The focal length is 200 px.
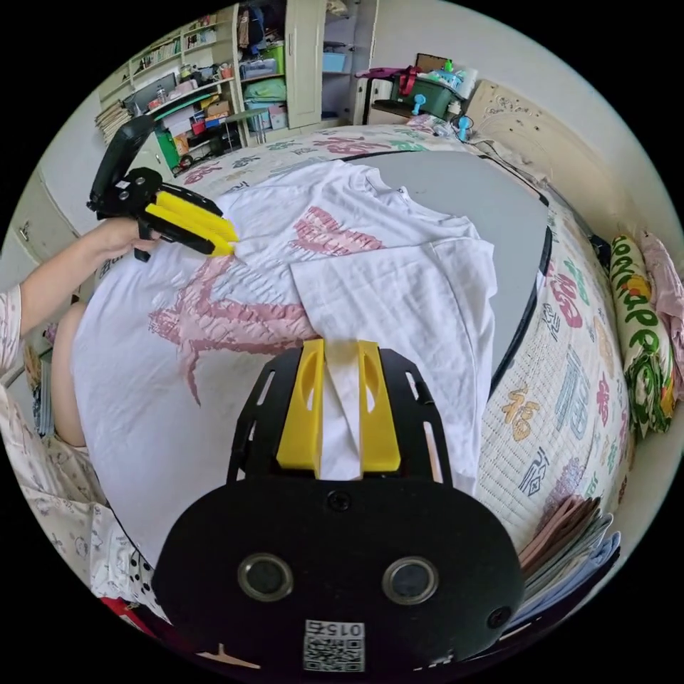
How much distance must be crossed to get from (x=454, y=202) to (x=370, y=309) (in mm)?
460

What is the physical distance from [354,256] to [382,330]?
138 mm

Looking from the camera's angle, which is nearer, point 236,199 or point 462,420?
point 462,420

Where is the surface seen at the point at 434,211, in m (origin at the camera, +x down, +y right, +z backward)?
(-0.329, 0.216, -0.377)

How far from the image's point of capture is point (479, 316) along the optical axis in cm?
27.7

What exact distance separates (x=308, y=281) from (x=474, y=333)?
26.6 centimetres

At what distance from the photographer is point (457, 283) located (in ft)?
0.98

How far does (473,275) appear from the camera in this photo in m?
0.30

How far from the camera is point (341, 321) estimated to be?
0.873 ft

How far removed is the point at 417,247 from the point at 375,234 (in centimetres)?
8.0

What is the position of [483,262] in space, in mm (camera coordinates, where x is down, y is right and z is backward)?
(-174, 276, -316)

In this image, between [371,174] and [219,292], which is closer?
[219,292]

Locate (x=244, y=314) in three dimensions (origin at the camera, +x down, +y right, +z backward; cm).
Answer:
(-5.3, -14.6, -26.8)

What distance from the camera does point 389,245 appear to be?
0.33 m

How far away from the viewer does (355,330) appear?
26.3 cm

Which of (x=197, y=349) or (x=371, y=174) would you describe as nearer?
(x=197, y=349)

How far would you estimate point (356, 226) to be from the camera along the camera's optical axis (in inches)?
13.36

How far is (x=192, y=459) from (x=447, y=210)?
0.70 metres

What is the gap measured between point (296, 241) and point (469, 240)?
35.9 cm

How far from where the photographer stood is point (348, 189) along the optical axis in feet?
1.28

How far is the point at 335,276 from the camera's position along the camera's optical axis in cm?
29.0
